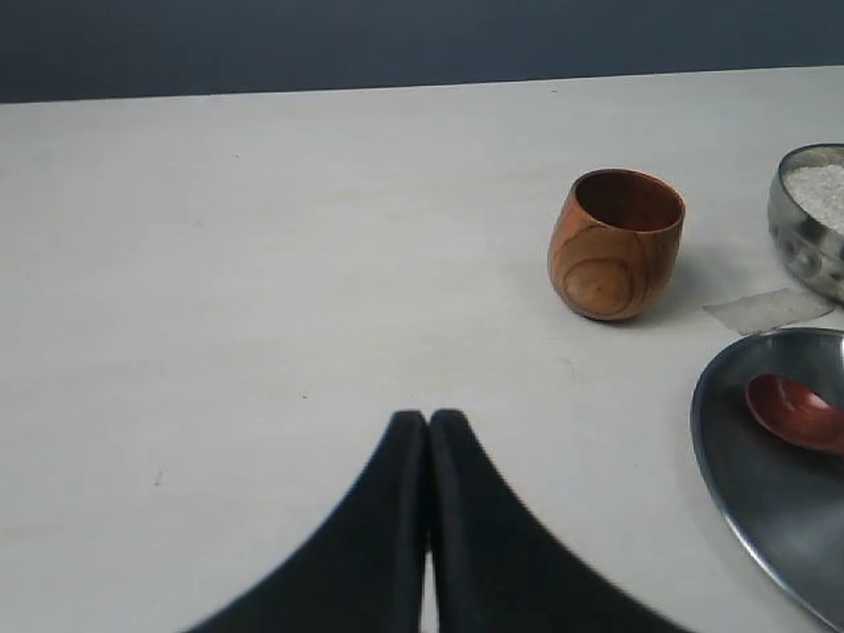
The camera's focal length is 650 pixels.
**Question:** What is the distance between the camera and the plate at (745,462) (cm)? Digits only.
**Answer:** 34.0

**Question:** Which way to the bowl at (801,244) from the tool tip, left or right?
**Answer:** right

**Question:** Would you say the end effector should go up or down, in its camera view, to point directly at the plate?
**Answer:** down

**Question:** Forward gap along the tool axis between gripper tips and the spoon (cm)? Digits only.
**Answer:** 20.8

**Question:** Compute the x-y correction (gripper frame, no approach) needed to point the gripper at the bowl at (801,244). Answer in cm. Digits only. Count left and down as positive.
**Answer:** -23.9, 4.8

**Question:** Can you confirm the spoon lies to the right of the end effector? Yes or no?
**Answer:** yes

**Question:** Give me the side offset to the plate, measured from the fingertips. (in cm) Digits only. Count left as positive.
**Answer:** -16.7

